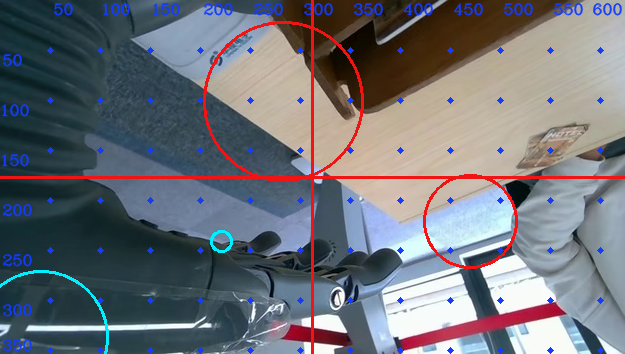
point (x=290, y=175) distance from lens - 1.762 m
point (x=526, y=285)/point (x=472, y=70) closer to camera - point (x=472, y=70)
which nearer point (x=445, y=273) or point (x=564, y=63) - point (x=564, y=63)
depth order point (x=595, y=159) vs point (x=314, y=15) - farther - point (x=595, y=159)
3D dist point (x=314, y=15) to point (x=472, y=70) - 0.234 m
